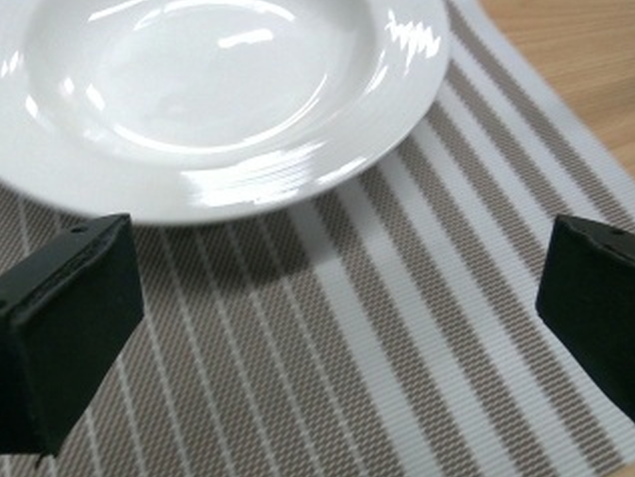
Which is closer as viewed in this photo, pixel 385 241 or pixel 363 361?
pixel 363 361

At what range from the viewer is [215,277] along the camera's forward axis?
166 millimetres

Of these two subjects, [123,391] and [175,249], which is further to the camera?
[175,249]

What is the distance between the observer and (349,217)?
0.593 ft

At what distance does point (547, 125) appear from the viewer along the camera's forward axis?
0.21 m

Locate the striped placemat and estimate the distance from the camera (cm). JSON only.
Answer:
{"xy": [369, 329], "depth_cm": 15.9}

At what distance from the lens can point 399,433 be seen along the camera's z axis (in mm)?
143

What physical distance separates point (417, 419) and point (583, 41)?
0.23 m

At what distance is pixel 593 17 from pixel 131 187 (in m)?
0.27

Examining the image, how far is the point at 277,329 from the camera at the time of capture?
15.7cm

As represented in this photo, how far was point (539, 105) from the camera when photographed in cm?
21.6

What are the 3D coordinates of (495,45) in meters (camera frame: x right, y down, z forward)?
(0.096, -0.105, 0.235)

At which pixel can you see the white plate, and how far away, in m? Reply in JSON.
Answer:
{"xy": [189, 97], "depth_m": 0.200}

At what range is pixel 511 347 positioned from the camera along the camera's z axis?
0.16 metres

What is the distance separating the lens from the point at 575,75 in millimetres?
228

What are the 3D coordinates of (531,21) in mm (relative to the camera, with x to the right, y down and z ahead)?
(122, -124, 248)

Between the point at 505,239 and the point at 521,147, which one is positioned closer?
the point at 505,239

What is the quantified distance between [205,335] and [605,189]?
7.14 inches

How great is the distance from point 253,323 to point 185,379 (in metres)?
0.03
